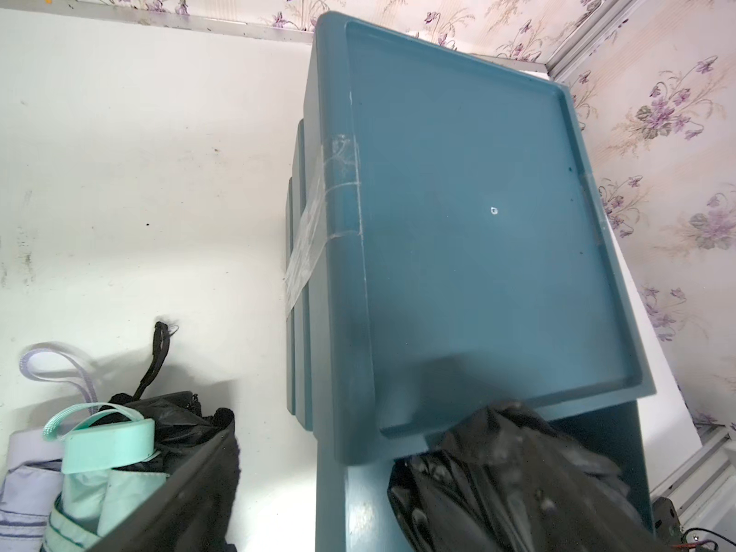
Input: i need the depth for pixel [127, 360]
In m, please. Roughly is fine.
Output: Maybe 0.29 m.
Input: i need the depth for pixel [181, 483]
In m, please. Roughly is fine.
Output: Maybe 0.08 m.
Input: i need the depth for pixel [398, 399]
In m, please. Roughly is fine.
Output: Maybe 0.13 m.
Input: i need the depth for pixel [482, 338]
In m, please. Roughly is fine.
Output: Maybe 0.15 m.
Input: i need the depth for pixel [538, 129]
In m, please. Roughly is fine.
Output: Maybe 0.20 m.
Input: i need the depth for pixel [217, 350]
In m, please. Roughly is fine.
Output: Maybe 0.31 m.
